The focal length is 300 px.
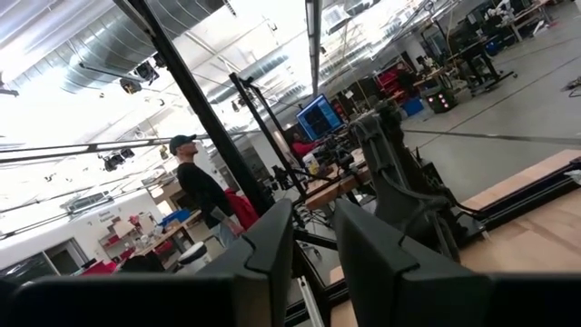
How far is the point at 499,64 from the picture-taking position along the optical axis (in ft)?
18.96

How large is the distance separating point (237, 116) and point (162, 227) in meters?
2.34

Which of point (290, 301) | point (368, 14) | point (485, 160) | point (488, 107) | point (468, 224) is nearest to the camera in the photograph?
point (468, 224)

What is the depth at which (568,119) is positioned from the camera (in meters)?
2.84

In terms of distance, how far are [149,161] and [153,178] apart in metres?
0.34

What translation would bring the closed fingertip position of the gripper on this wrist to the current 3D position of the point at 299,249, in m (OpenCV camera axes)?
(0.015, 0.205, 0.634)

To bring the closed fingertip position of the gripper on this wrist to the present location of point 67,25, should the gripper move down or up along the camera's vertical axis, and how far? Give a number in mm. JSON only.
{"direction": "up", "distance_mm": 919}

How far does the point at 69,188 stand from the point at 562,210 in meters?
6.12

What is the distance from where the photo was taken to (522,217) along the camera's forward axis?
643 millimetres

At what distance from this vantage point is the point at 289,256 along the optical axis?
88mm

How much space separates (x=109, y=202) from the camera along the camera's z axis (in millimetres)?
5184

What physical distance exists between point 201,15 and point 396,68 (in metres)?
4.15

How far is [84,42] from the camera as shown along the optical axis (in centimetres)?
238.3

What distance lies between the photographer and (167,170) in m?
5.73

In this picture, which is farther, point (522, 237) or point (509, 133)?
point (509, 133)

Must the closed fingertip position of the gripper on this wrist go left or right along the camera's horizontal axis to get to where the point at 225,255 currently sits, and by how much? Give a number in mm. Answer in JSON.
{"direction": "left", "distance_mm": 24}

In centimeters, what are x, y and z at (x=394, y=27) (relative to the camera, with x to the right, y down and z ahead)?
(198.5, -250.9, 551.4)

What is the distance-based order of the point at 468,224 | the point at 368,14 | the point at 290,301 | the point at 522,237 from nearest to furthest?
1. the point at 522,237
2. the point at 468,224
3. the point at 290,301
4. the point at 368,14

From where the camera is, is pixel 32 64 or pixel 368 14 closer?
pixel 32 64

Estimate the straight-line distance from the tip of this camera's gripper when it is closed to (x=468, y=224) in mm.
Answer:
721

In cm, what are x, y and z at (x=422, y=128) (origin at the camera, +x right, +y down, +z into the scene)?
(257.9, -62.4, 566.6)

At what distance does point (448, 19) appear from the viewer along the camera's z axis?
543.5cm

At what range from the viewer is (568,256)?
1.607 ft

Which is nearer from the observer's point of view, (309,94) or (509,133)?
(509,133)

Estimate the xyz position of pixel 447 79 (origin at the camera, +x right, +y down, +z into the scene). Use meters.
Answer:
(3.022, -1.555, 5.591)

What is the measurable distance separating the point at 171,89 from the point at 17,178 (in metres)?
2.69

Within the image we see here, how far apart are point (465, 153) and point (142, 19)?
377.2 cm
